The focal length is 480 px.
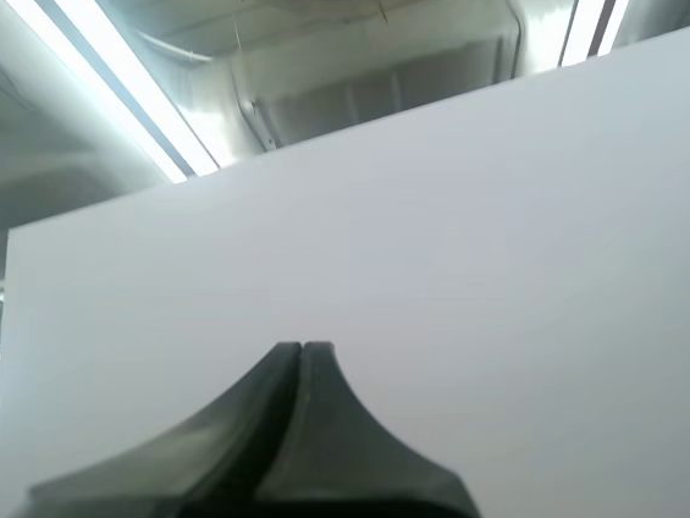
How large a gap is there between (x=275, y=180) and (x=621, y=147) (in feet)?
1.46

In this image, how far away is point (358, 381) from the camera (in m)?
0.53

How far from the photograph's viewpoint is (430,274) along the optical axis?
1.829 feet

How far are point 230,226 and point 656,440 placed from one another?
0.54 meters

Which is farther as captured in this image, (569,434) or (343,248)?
(343,248)

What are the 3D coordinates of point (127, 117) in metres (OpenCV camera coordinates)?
(-0.887, -0.577, 1.937)

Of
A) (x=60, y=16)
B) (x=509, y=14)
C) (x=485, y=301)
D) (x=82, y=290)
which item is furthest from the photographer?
(x=509, y=14)

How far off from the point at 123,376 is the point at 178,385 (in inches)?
2.95

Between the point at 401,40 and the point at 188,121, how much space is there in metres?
1.01

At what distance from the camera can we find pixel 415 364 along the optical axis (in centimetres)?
52.4

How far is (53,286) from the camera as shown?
66.1 cm

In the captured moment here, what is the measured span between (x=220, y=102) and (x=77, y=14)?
0.80m

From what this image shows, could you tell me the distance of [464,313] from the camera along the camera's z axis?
1.749ft

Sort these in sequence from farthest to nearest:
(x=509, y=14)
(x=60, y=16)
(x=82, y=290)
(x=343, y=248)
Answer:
1. (x=509, y=14)
2. (x=60, y=16)
3. (x=82, y=290)
4. (x=343, y=248)

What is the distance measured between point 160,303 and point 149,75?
1461mm

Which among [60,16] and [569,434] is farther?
[60,16]

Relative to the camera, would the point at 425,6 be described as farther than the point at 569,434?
Yes

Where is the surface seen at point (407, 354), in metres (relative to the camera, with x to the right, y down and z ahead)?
(0.069, 0.106, 0.529)

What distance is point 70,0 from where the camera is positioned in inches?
57.45

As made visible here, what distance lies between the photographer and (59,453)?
1.861ft

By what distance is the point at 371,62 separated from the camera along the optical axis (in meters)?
2.14

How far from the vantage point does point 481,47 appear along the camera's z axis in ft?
7.01

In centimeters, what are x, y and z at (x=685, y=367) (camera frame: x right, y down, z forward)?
(34.4, 10.9, 46.9)
